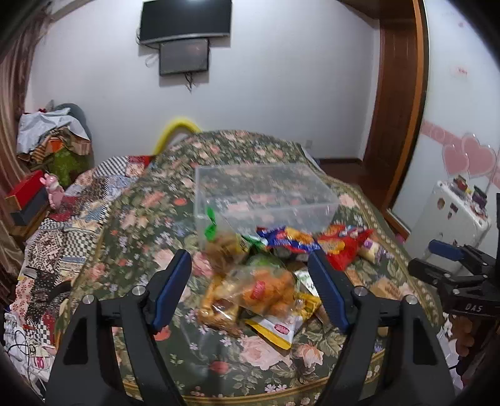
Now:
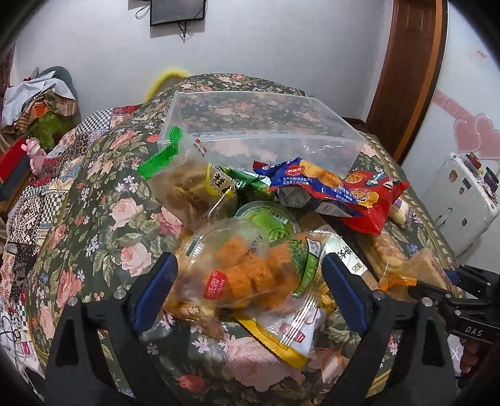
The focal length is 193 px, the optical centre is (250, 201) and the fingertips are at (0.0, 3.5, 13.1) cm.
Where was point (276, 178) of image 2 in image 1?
[270, 240]
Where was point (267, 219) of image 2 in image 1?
[268, 264]
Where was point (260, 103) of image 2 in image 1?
[261, 161]
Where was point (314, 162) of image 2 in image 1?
[299, 224]
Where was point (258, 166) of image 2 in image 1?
[260, 229]
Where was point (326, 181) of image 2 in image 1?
[301, 240]
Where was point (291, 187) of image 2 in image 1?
[279, 246]
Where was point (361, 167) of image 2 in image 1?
[341, 218]
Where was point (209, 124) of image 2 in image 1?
[220, 186]
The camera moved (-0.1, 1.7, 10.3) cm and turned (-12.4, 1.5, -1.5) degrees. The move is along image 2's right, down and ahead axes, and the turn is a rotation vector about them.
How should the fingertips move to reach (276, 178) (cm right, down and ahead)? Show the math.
Match in image 1: (270, 240)
Lens distortion: too large to triangulate
Depth ≈ 16.2 cm
Right of the camera = (x − centre x) × depth ÷ focal length = (276 − 250) × 16.2 ÷ 193 = 2.2 cm
Down from the camera = (y − centre y) × depth ÷ focal length = (178 − 201) × 16.2 ÷ 193 = -1.9 cm
From the fingertips = (right, down, depth) − fingertips = (2.2, -1.9, 16.2) − (0.0, 3.5, 13.1) = (2.2, -5.4, 3.1) cm
Between the fingers? no
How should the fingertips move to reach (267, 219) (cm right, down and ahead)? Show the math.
Match in image 1: (268, 264)
Lens distortion: small
Without the rotation = (268, 264) rotated by (12.4, -1.5, 1.5) degrees = (261, 220)
Parallax in x = 261 − 267 = -6 px, too small to triangulate
Depth ≈ 16.1 cm
Right of the camera = (x − centre x) × depth ÷ focal length = (267 − 250) × 16.1 ÷ 193 = 1.4 cm
Down from the camera = (y − centre y) × depth ÷ focal length = (219 − 201) × 16.1 ÷ 193 = 1.5 cm
From the fingertips = (right, down, depth) − fingertips = (1.4, 1.5, 16.1) − (0.0, 3.5, 13.1) = (1.4, -2.0, 3.0) cm
Between the fingers? no
